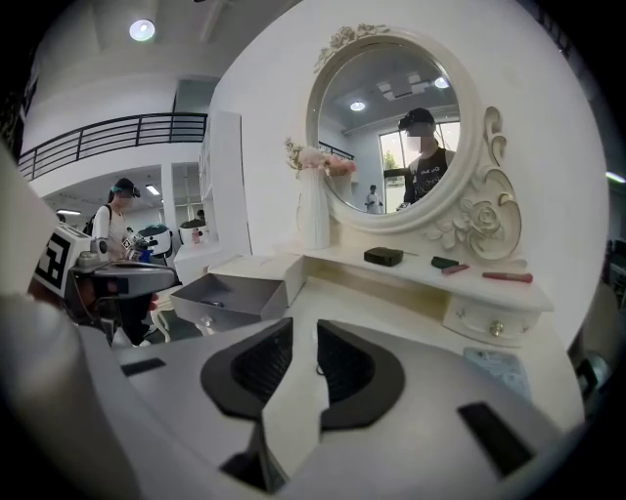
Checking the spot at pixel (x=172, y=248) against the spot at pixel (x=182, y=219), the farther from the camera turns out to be the spot at pixel (x=182, y=219).
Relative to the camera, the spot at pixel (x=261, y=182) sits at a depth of 32.3 inches.
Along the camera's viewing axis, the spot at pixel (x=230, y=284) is 14.0 inches out.
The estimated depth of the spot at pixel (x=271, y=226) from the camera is 32.6 inches.
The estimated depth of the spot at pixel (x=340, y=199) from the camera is 17.1 inches.
